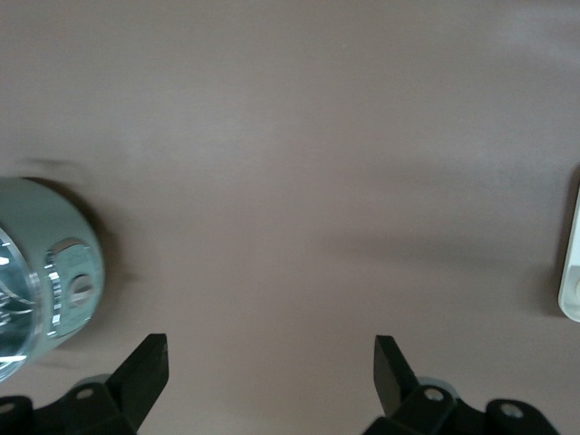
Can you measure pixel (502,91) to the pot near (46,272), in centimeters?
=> 58.6 cm
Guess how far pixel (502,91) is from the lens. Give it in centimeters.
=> 43.7 cm
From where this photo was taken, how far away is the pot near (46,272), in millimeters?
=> 393 mm
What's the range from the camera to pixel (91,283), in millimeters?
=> 449 mm
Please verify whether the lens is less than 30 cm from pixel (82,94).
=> no
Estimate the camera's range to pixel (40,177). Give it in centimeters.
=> 49.7 cm
